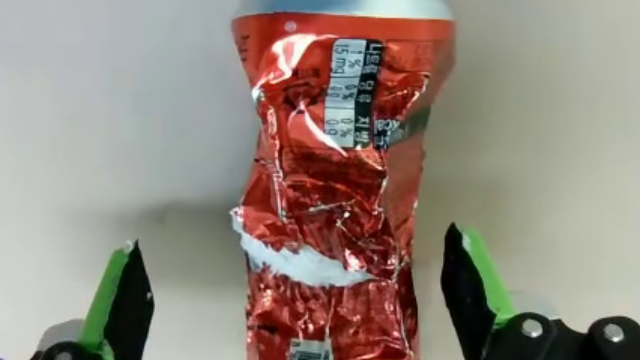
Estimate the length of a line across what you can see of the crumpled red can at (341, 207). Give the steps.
Physical size: about 4.2 cm
Opposite edges: (235, 207), (416, 208)
Size in pixels = sqrt((416 - 235)^2 + (208 - 207)^2) = 181 px
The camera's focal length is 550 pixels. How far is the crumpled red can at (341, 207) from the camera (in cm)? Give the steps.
Depth = focal length * physical size / size in pixels = 550 * 4.2 / 181 = 12.8 cm
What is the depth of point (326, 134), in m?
0.108
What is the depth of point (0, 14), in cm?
15.2
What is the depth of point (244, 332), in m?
0.180
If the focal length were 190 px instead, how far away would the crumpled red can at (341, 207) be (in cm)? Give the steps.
Depth = focal length * physical size / size in pixels = 190 * 4.2 / 181 = 4.4 cm
